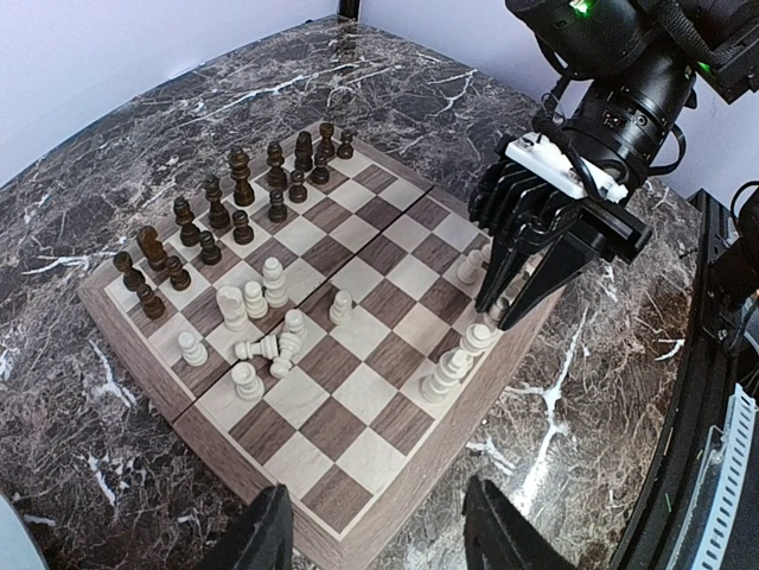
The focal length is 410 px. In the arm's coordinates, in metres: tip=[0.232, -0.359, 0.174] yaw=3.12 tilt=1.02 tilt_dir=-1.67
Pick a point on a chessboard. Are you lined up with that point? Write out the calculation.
Chessboard: pixel (346, 430)
Where the gripper would land if it went straight down: (347, 519)
Gap right in the image ≈ -0.001 m
Gap up in the image ≈ 0.054 m
Image right, in the arm's axes = (cos(yaw), sin(yaw)) = (cos(3.12), sin(3.12)) = (-1.000, 0.022)
Image up, in the arm's axes = (-sin(yaw), cos(yaw)) = (-0.022, -1.000)
Move = gap right · image right + gap up · image up = -0.001 · (-1.000, 0.022) + 0.054 · (-0.022, -1.000) = (0.000, -0.054) m
Target = tip + move = (0.232, -0.359) + (0.000, -0.054) = (0.232, -0.413) m
Length of the move = √(0.000² + (-0.054)²) = 0.054 m
Lined up (within 0.02 m)? 0.054 ≥ 0.02, so no
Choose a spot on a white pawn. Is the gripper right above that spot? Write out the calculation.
White pawn: pixel (193, 350)
Where the gripper would land if it went straight down: (347, 519)
Gap right in the image ≈ -0.098 m
Gap up in the image ≈ 0.093 m
Image right, in the arm's axes = (cos(yaw), sin(yaw)) = (cos(3.12), sin(3.12)) = (-1.000, 0.022)
Image up, in the arm's axes = (-sin(yaw), cos(yaw)) = (-0.022, -1.000)
Move = gap right · image right + gap up · image up = -0.098 · (-1.000, 0.022) + 0.093 · (-0.022, -1.000) = (0.096, -0.095) m
Target = tip + move = (0.232, -0.359) + (0.096, -0.095) = (0.328, -0.454) m
Length of the move = √(0.096² + (-0.095)²) = 0.135 m
Lined up (within 0.02 m)? 0.135 ≥ 0.02, so no
